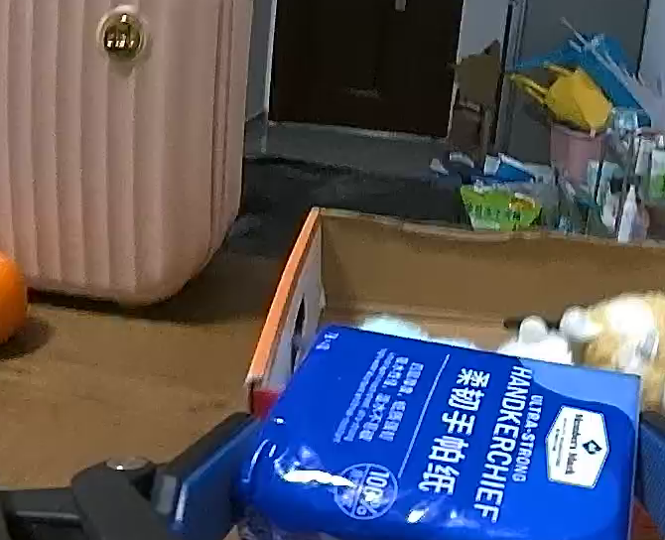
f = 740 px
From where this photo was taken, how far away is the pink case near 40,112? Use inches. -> 16.9 in
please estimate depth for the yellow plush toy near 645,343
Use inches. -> 10.3 in
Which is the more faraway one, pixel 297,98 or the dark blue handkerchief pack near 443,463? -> pixel 297,98
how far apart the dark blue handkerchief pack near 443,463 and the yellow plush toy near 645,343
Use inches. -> 6.7 in
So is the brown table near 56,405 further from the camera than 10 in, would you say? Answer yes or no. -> yes
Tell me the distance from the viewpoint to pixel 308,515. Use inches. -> 4.8 in
